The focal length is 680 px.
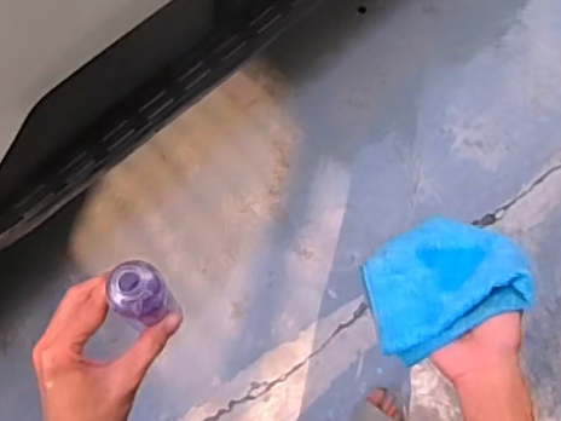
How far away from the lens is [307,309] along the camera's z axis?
66.90 inches

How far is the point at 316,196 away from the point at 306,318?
0.321 m

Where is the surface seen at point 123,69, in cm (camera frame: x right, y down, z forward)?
(-31.1, -28.0, 136.8)

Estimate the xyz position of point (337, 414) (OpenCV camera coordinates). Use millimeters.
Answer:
(133, 472, 1582)

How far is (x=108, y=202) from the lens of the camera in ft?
5.950

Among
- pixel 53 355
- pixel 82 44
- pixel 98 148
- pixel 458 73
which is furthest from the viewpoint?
pixel 458 73

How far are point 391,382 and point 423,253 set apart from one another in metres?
0.925

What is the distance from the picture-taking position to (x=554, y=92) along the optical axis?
1931 millimetres

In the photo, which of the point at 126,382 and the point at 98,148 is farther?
the point at 98,148

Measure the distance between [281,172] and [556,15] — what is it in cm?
100.1

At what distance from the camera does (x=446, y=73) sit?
6.365 feet

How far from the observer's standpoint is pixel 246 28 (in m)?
1.505

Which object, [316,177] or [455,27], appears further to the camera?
[455,27]

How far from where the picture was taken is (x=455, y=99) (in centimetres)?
189.3

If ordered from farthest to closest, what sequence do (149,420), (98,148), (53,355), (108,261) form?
(108,261) → (149,420) → (98,148) → (53,355)

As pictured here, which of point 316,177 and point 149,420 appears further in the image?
point 316,177

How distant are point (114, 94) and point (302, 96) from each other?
660 mm

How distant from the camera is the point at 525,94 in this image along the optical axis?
1.919 metres

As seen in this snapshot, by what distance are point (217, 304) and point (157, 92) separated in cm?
54.0

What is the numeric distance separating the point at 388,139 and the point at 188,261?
628mm

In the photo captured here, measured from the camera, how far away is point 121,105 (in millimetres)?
1412

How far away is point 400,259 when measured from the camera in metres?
0.736

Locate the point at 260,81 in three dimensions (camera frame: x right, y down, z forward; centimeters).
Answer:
(-5.6, -36.3, 193.3)
